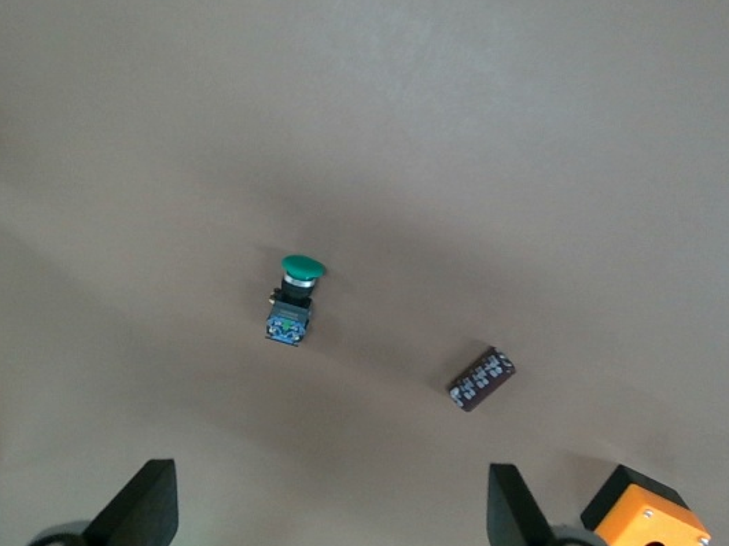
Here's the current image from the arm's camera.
> To guard the green cap at (304, 268) against a sideways collision with the small dark block at (493, 369), on which side of the green cap at (304, 268) should a bumper go, left or right? Answer in JSON.
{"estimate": "right"}
> Would a leftward swipe starting at the small dark block at (493, 369), as seen by the camera, head toward the green cap at (304, 268)? Answer in JSON.
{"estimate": "yes"}
